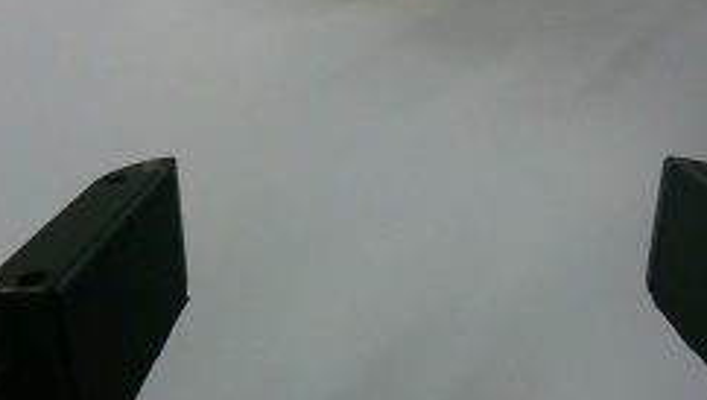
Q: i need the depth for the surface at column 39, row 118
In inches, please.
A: 10 in from the camera.
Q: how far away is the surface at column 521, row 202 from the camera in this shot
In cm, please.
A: It's 24 cm away.
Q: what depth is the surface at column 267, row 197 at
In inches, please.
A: Somewhere near 9 in.
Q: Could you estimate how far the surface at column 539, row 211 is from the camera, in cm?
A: That's 24 cm.
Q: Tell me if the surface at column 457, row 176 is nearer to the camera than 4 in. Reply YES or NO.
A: NO
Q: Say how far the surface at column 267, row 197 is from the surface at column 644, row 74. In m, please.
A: It comes to 0.19 m.
